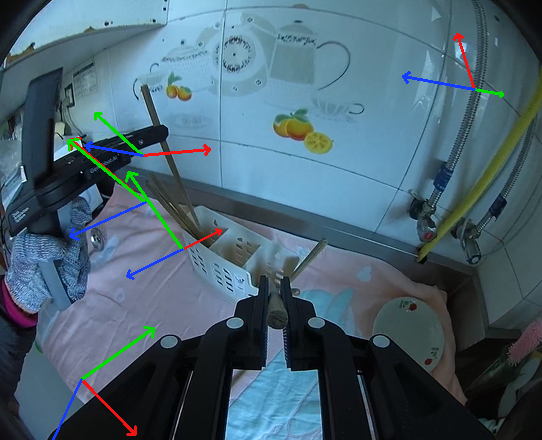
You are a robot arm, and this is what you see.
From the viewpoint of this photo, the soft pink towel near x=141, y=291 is 0.360 m away.
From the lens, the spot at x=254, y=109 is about 0.311 m away.
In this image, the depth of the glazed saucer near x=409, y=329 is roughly 0.332 m.
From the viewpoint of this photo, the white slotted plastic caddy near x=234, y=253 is 0.357 m away.
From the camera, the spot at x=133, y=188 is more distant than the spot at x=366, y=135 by 0.226 m.
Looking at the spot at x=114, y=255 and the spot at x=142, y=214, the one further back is the spot at x=142, y=214.
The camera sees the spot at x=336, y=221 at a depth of 0.399 m.
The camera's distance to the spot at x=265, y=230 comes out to 0.432 m.
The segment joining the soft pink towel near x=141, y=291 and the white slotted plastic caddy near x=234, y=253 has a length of 0.223 m.
